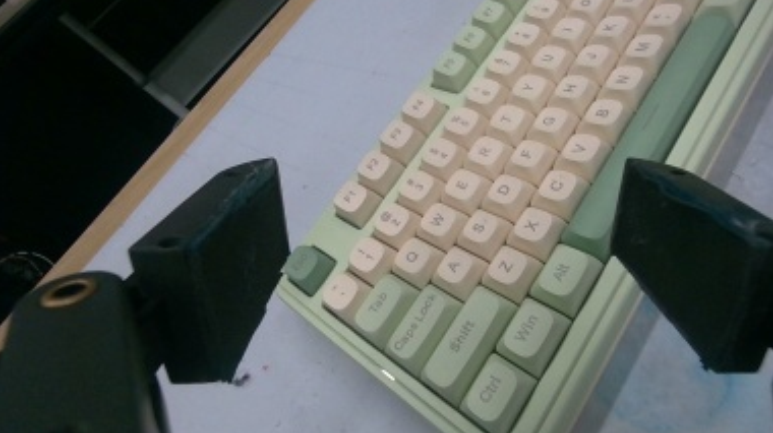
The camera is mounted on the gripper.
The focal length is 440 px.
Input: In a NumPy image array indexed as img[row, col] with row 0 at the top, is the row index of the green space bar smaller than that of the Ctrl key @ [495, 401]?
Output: yes
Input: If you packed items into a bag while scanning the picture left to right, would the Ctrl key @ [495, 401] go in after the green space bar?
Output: no
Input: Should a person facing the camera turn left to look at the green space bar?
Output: yes
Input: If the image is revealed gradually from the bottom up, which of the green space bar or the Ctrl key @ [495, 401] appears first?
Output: the Ctrl key
